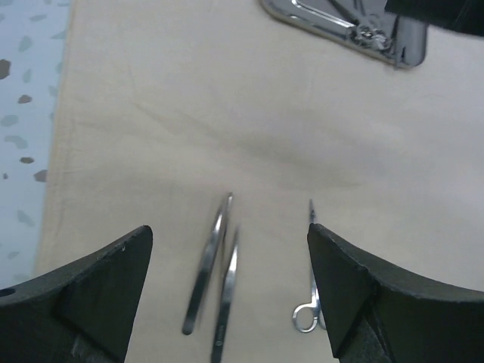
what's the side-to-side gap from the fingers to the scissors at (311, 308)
75 mm to the right.
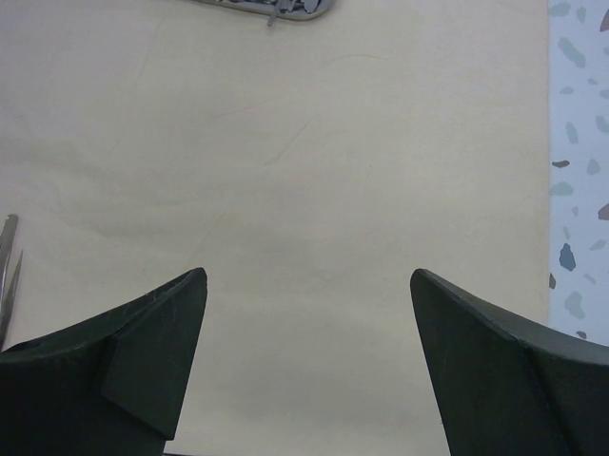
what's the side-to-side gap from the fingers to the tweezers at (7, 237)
257 mm to the left.
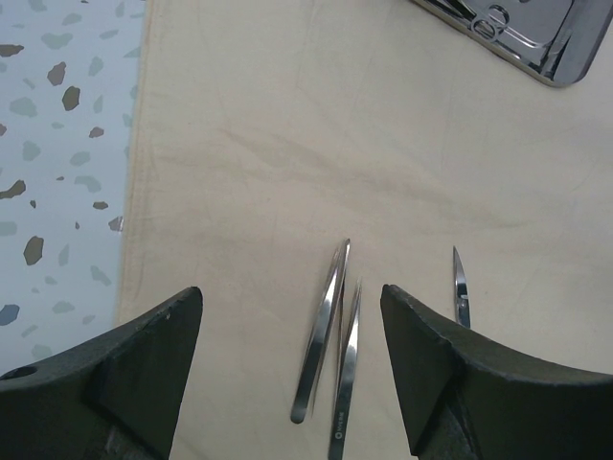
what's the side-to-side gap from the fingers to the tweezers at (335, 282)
26 mm to the right.
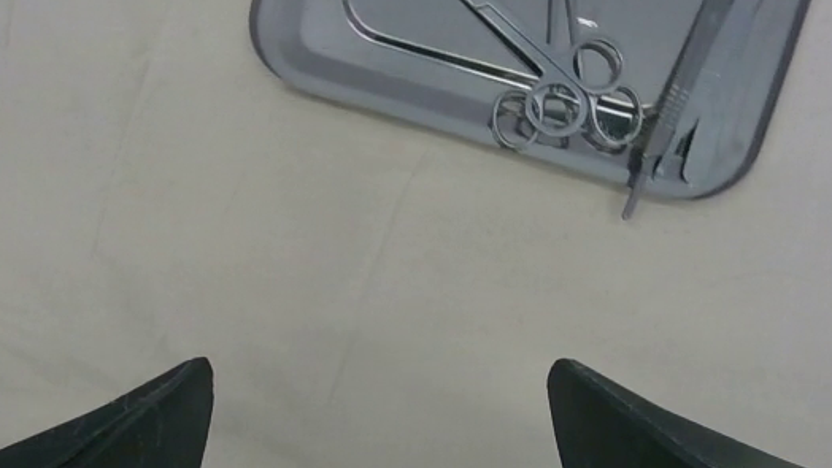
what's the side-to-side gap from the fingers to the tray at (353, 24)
15 mm to the left.
